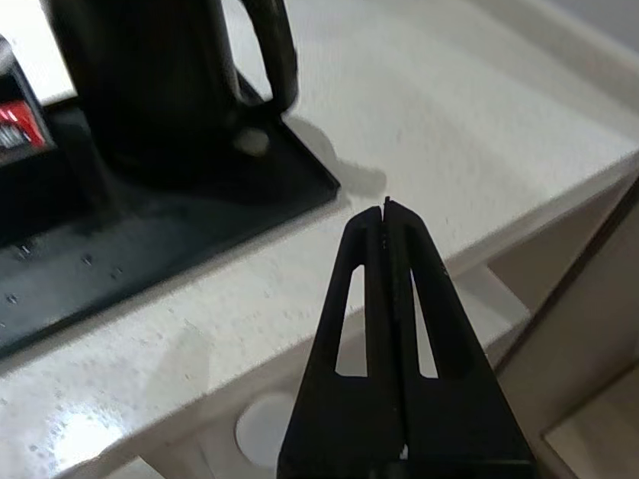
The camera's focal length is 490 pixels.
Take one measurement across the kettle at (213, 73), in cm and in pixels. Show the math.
True size ≈ 16.7 cm
Endpoints: (69, 73), (297, 73)
Apparent size = 297 - 69 = 228 px
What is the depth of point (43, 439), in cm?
29.0
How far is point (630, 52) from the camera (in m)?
0.516
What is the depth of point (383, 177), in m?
0.449
